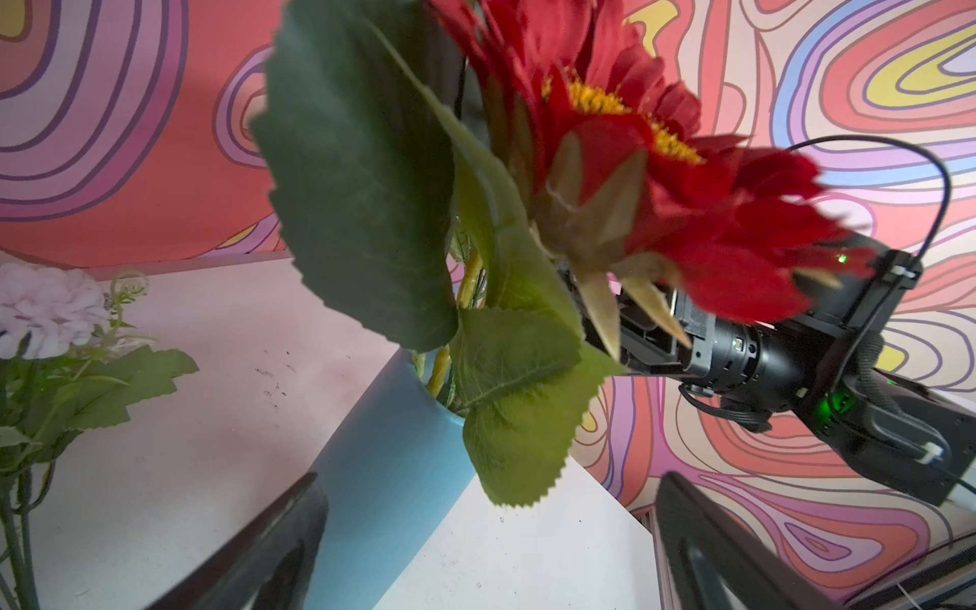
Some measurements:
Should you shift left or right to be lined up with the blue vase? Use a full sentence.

The side of the gripper that the blue vase is on is the left.

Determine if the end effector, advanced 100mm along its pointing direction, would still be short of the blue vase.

No.

